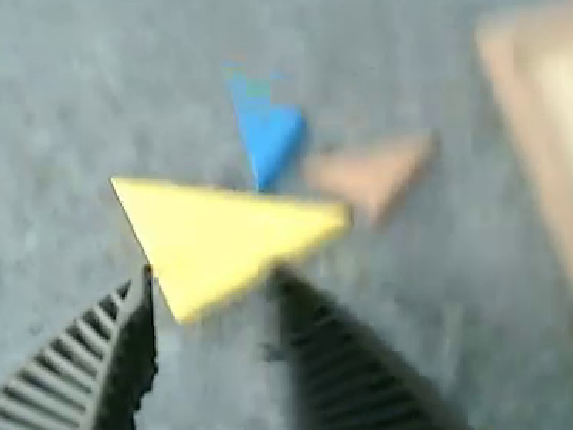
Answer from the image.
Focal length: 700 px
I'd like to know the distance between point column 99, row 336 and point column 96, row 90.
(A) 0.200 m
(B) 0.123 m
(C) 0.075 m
(A) 0.200 m
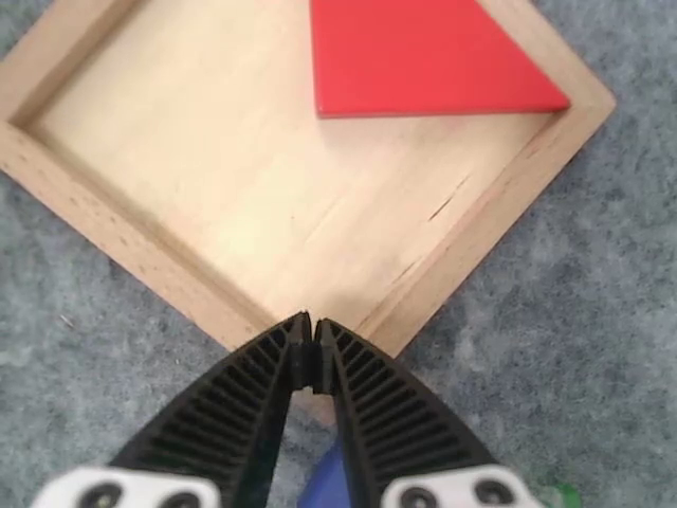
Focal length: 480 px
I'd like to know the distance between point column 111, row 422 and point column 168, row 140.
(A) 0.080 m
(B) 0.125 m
(A) 0.080 m
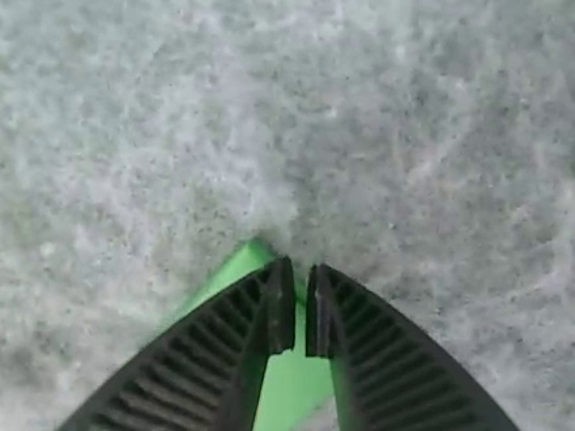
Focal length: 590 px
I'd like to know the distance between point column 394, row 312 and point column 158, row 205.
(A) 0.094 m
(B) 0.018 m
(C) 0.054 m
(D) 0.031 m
(C) 0.054 m
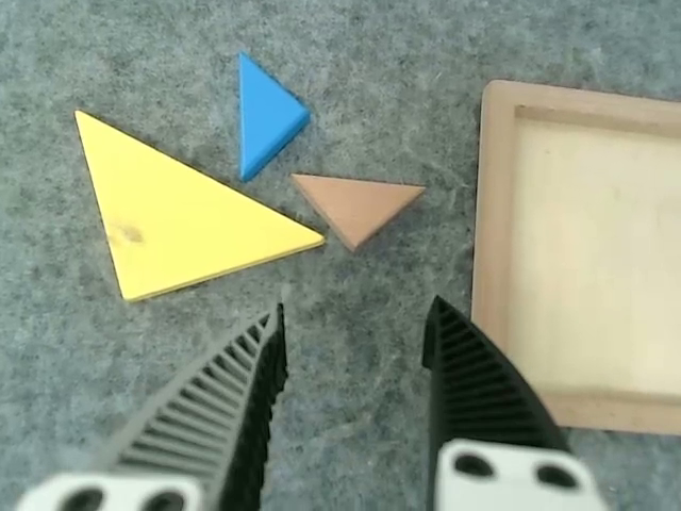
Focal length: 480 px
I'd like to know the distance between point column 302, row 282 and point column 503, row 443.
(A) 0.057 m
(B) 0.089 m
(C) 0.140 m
(B) 0.089 m
